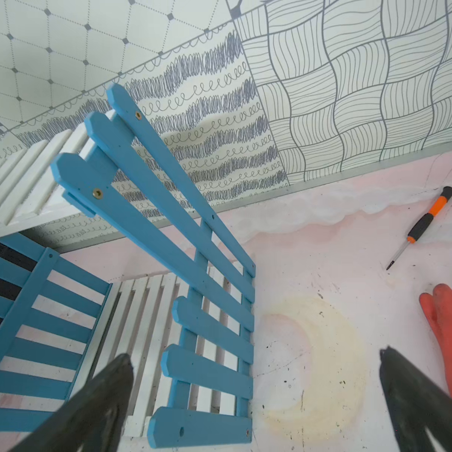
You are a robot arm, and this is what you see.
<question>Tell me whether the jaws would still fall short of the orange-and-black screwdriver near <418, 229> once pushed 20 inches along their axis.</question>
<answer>Nope.</answer>
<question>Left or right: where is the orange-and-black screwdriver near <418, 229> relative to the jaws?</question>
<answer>Right.</answer>
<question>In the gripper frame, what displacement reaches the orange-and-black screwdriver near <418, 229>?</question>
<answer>Right by 8.6 inches, down by 2.8 inches and forward by 9.3 inches.</answer>
